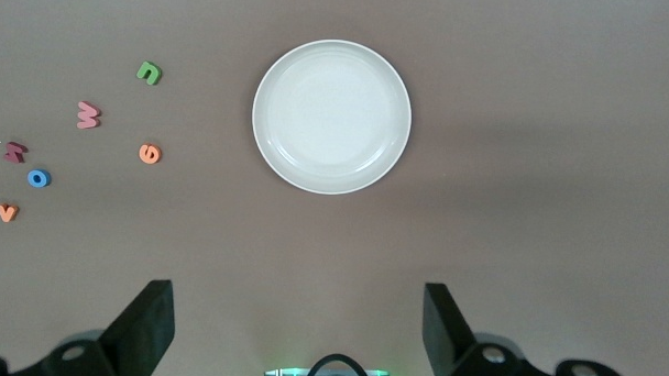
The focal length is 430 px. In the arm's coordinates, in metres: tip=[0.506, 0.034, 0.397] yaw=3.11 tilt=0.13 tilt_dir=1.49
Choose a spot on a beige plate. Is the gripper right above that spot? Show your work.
Beige plate: at (332, 118)
Where the gripper would land: (321, 110)
Offset right in the image ≈ 0.015 m
Offset up in the image ≈ -0.010 m
Image right, in the arm's axes = (cos(yaw), sin(yaw)) = (cos(3.11), sin(3.11)) = (-1.000, 0.032)
Image up, in the arm's axes = (-sin(yaw), cos(yaw)) = (-0.032, -1.000)
Move = offset right × image right + offset up × image up = 0.015 × (-1.000, 0.032) + (-0.010) × (-0.032, -1.000) = (-0.015, 0.010) m
Goal = tip + move = (0.506, 0.034) + (-0.015, 0.010) = (0.491, 0.044) m
Distance to move = √((-0.015)² + 0.010²) = 0.018 m
Lined up (within 0.02 m)? 0.018 < 0.02, so yes
